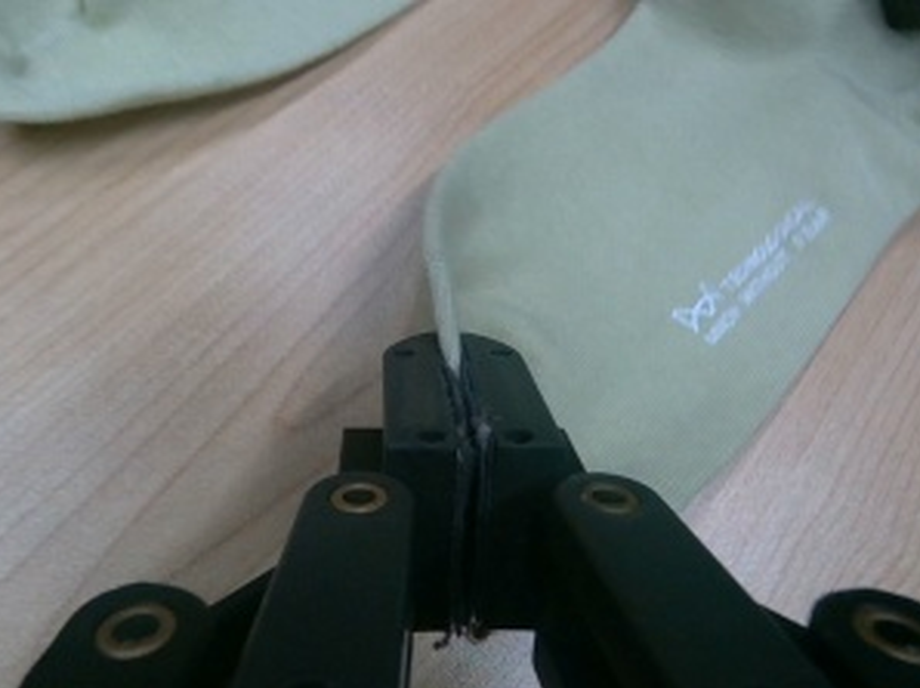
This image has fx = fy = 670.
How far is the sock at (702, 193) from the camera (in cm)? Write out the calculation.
Real size ~ 7.4 cm
Edge pixels: (572, 75), (835, 313)
Apparent size = sqrt((835 - 572)**2 + (313 - 75)**2) = 355 px
Depth = focal length * real size / apparent size = 670 * 7.4 / 355 = 14.0 cm
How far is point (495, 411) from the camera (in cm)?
8.3
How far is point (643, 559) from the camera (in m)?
0.063
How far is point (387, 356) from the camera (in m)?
0.105
